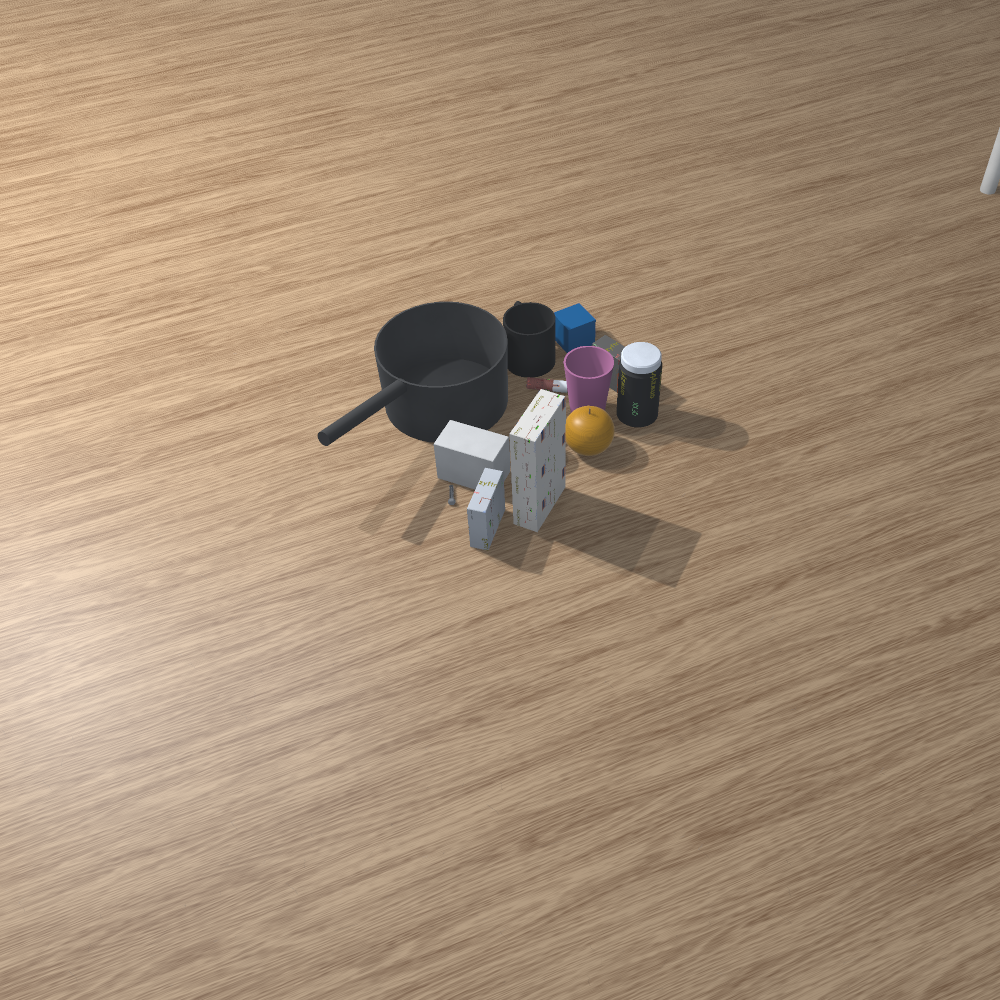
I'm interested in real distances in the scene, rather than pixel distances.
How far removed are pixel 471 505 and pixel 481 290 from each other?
58.2 centimetres

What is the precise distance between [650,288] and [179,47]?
1.419 metres

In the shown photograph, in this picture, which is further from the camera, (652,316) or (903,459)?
(652,316)

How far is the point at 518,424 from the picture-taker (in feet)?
4.658

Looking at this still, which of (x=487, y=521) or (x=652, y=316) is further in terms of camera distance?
(x=652, y=316)

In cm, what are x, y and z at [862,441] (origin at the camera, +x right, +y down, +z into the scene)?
(53.8, -8.7, 162.4)

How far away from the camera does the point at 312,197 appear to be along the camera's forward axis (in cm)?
212.8

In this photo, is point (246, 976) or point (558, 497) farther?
point (558, 497)

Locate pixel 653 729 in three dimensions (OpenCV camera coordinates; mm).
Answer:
(184, 275, 1313)

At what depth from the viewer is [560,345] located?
1.796m

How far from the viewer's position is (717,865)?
1.197 meters

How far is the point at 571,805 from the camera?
49.26 inches

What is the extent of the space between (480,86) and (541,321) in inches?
35.45

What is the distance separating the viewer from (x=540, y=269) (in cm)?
194.2

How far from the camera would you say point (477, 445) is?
154.8 centimetres

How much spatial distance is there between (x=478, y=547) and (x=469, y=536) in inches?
0.91

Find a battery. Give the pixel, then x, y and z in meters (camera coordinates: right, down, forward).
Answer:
[546,384], at (0.073, -0.181, 1.713)

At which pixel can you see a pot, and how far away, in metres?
(436, 360), 1.780 metres

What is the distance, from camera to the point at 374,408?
153.6 centimetres
